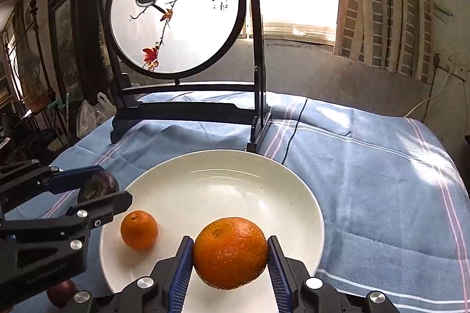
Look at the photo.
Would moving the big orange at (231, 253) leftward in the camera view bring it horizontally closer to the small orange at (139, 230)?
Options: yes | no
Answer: yes
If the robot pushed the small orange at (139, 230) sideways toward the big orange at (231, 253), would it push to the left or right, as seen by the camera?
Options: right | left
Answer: right
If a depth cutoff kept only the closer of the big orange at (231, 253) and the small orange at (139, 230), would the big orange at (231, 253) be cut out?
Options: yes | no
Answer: no
